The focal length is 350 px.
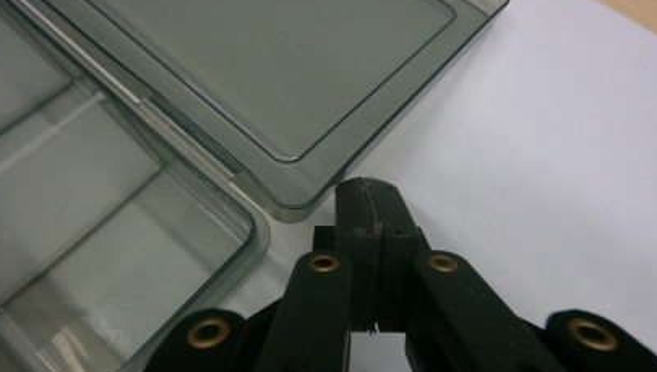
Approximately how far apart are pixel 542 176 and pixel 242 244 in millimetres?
111

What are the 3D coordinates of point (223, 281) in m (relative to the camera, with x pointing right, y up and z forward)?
(-0.032, -0.029, 0.107)

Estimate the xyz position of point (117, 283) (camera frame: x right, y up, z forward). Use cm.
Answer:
(-6.3, -2.9, 10.6)

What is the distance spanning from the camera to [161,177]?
4.65 inches

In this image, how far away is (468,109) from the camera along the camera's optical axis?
0.14 meters

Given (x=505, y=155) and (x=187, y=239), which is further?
(x=505, y=155)

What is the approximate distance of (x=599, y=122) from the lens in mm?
140

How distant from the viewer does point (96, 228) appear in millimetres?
111

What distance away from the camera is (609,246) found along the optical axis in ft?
0.40

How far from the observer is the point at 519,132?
0.14m

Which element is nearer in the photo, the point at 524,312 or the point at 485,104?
the point at 524,312

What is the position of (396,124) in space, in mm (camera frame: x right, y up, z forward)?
(25, 23, 131)

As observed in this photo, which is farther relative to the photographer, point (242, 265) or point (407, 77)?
point (407, 77)

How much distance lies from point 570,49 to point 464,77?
0.05 m

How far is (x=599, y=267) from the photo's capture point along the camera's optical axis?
0.12 m

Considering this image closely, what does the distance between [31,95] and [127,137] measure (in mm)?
52

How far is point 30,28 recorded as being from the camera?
10.0 cm

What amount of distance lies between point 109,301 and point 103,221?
25 mm

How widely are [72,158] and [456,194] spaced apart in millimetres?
116

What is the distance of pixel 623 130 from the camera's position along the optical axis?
0.14m
